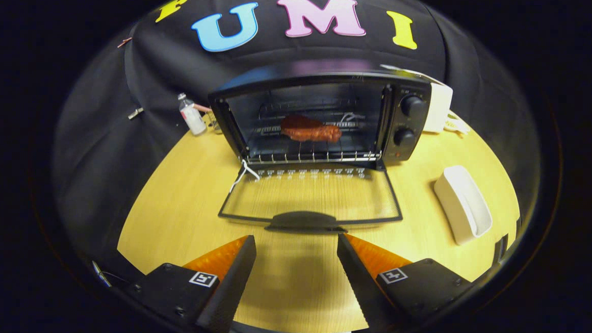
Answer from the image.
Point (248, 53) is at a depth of 550 millimeters.
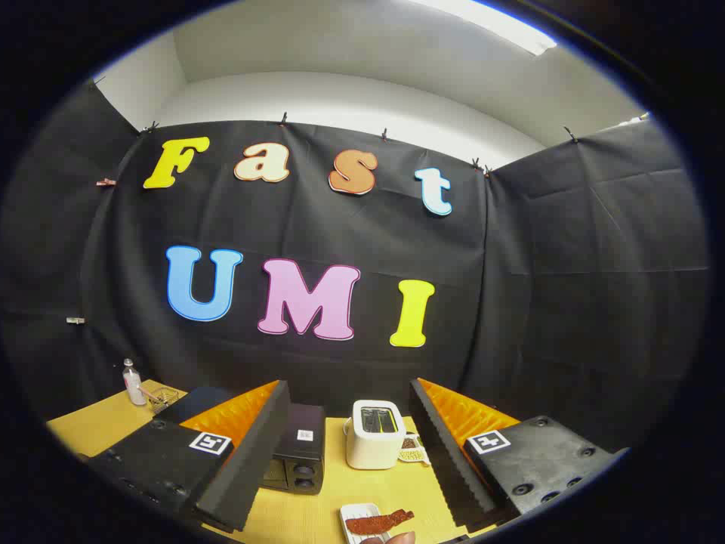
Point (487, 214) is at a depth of 1149 millimeters.
